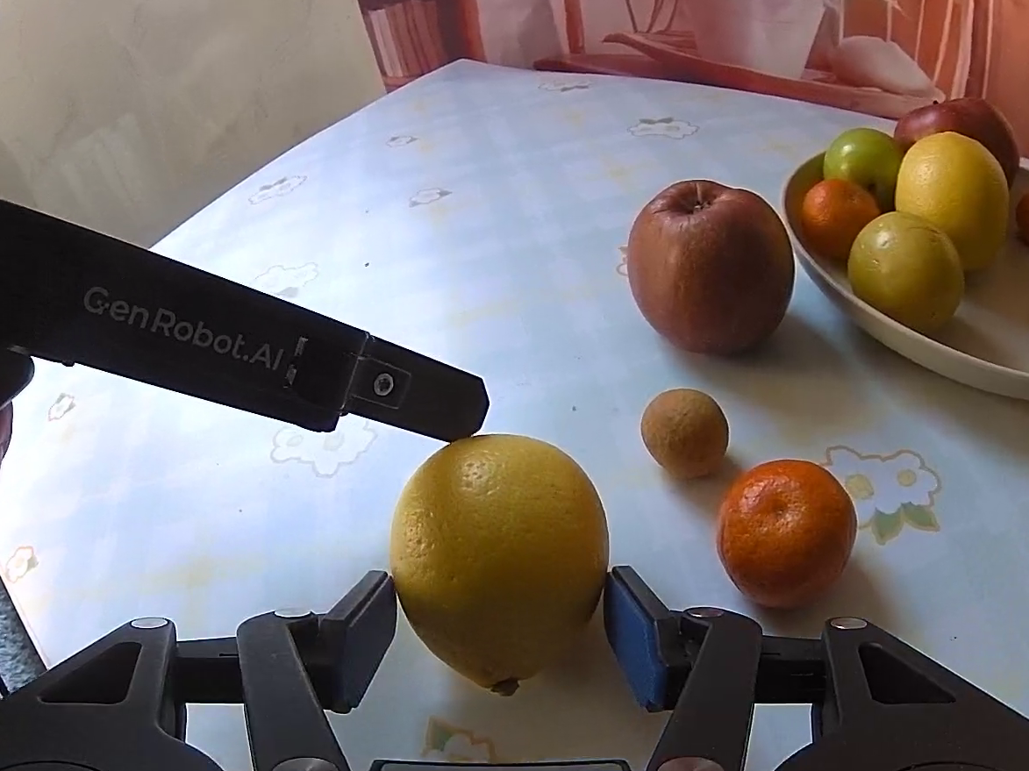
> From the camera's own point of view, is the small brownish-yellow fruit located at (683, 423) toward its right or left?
right
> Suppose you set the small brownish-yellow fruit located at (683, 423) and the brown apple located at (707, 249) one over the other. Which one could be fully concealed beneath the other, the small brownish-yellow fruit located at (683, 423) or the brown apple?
the small brownish-yellow fruit
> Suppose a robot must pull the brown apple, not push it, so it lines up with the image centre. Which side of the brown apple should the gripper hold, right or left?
left
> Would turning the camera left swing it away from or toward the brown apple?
away from
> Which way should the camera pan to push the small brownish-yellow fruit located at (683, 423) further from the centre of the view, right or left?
left
